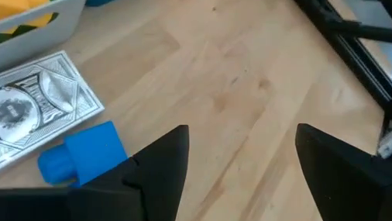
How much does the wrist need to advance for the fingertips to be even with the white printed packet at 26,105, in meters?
0.08

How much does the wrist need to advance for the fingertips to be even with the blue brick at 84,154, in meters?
0.07

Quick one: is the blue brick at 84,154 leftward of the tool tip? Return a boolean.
True

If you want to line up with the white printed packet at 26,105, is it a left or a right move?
left

